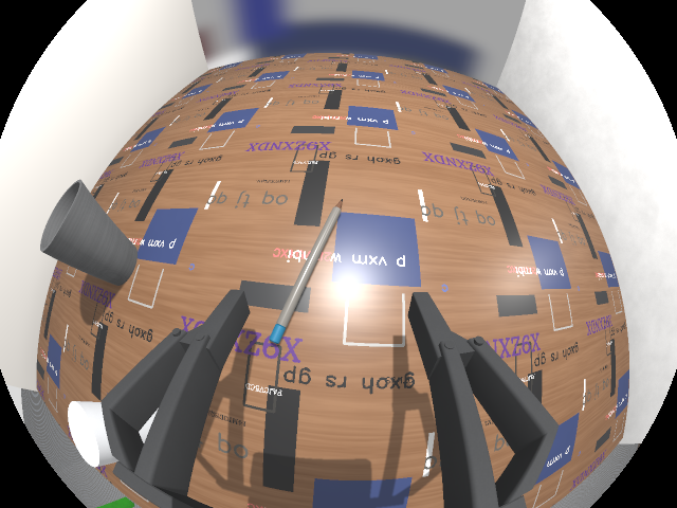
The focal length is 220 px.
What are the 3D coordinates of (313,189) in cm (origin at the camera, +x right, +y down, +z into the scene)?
(-2.4, -6.3, 21.0)

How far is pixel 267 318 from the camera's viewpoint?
15.5 centimetres

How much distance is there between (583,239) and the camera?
19.7 centimetres

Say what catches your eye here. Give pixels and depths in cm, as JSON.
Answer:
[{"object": "pen", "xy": [305, 275], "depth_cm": 16.2}, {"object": "cup", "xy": [101, 238], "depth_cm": 11.6}]

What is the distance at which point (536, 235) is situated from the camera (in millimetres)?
194

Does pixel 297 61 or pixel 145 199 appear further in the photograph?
pixel 297 61

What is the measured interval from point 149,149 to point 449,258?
0.491 meters

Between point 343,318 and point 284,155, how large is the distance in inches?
7.57

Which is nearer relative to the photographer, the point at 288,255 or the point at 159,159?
the point at 288,255

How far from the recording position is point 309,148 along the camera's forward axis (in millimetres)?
242

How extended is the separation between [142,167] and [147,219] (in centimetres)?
14.6

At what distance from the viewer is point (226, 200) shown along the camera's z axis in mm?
205

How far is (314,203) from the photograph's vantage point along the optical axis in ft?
0.664

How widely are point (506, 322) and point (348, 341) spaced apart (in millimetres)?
141

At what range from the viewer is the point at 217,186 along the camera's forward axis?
0.215 m

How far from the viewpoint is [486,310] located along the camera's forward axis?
157 millimetres

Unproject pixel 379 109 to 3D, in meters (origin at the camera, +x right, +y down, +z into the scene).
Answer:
(0.064, -0.227, 0.295)

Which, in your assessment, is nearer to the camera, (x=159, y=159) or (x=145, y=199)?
(x=145, y=199)
